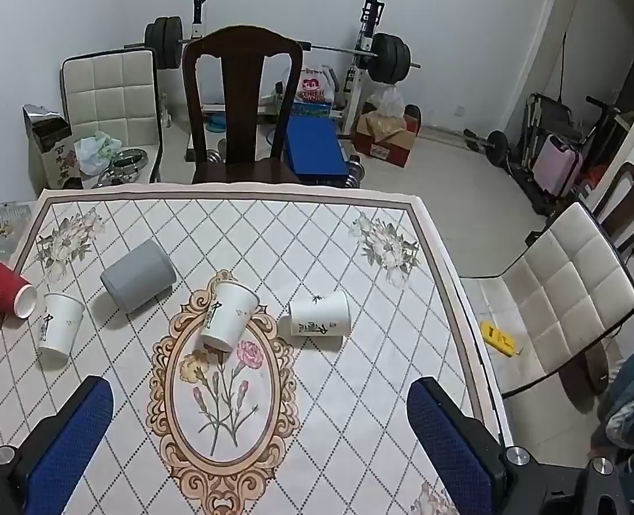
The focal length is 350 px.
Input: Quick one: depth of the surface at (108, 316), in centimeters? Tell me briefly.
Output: The depth is 50.5 cm.
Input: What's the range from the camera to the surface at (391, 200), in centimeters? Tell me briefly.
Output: It's roughly 84.0 cm from the lens.
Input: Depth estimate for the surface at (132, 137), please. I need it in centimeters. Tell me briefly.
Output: 128.2 cm, roughly.
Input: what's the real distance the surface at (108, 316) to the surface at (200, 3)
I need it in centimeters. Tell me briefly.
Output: Approximately 186.5 cm.
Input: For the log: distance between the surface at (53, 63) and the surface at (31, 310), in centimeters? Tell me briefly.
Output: I get 111.6 cm.
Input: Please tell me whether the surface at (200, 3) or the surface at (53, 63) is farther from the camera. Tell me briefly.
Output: The surface at (200, 3) sits farther back.
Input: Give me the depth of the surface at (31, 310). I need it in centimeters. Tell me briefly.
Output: The camera is 46.6 cm from the surface at (31, 310).
